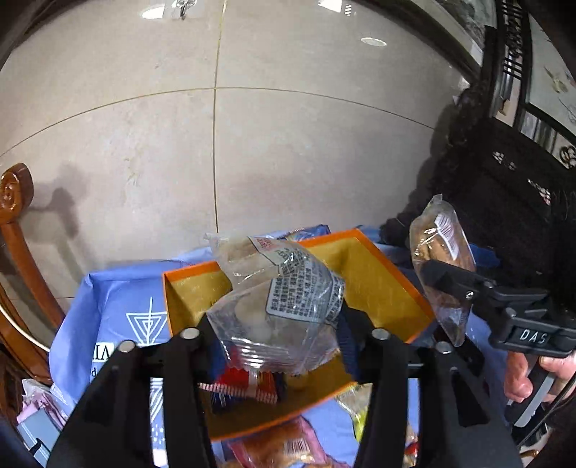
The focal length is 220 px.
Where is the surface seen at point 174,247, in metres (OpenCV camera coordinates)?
(-0.214, 0.019, 0.394)

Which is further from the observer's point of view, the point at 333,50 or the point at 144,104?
the point at 333,50

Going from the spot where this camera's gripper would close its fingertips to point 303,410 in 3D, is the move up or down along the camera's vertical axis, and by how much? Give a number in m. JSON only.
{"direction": "down", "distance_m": 0.126}

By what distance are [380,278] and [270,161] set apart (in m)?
0.28

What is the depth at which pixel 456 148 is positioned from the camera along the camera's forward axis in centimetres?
34.9

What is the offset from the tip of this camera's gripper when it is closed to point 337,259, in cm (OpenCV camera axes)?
(10.4, 0.9, 29.3)

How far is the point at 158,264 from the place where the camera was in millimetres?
374

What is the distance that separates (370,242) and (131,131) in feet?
1.40

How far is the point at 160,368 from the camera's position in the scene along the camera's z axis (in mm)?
63

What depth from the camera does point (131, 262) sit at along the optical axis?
14.76 inches

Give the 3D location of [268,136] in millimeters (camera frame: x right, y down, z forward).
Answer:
(-25, -159, 324)

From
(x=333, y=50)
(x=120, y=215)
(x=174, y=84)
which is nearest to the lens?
(x=174, y=84)

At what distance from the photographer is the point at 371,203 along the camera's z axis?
50.6 cm

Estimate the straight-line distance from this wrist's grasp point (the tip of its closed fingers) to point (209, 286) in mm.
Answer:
220

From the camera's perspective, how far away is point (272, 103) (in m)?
0.29

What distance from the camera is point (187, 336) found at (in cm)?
7.2

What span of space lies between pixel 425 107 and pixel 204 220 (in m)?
0.54

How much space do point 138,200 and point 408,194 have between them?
62.9 cm

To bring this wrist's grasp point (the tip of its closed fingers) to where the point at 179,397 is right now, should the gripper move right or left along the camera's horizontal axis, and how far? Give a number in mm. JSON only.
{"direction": "left", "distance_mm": 29}

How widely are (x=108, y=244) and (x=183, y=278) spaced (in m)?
0.21

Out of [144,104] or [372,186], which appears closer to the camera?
[144,104]

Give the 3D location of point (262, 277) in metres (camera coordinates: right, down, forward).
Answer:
(-0.010, 0.018, 0.100)

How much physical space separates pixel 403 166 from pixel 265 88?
374 mm

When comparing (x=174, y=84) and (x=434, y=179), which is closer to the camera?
(x=174, y=84)

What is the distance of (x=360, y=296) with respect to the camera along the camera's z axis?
1.349ft

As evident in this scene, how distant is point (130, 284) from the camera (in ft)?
1.15

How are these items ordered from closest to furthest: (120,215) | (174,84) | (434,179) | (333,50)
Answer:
(174,84) < (333,50) < (120,215) < (434,179)
